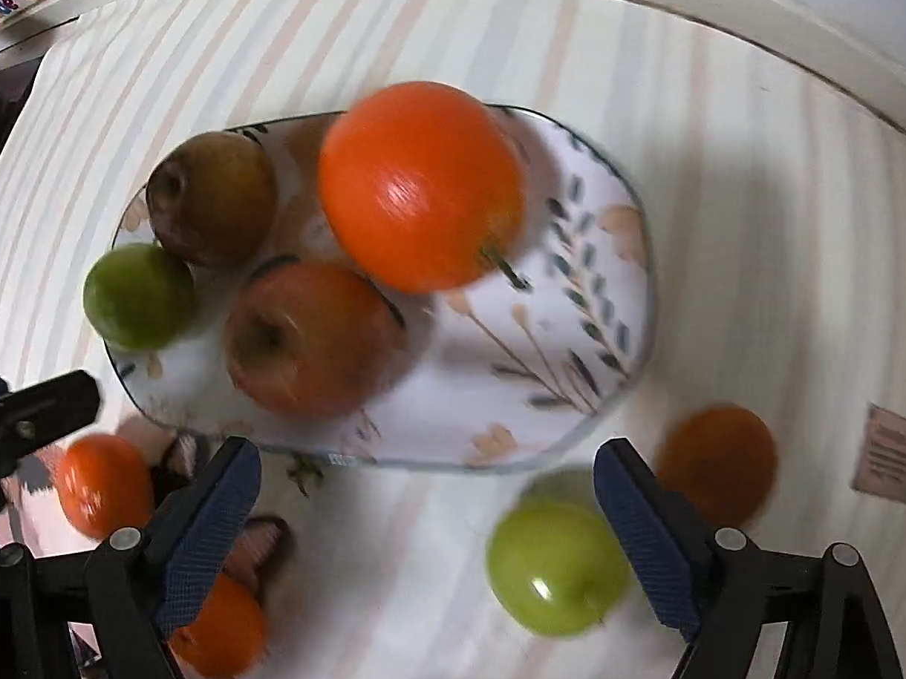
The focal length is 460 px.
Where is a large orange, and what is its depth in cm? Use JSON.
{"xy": [422, 185], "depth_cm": 13.3}
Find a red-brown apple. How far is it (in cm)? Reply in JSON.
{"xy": [310, 338], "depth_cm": 14.4}
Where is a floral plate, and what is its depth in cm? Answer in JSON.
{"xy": [600, 260], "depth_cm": 17.9}
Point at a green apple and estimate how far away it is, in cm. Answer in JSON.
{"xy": [139, 297], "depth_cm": 17.5}
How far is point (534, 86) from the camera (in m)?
0.214
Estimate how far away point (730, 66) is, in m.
0.196
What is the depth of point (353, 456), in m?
0.173
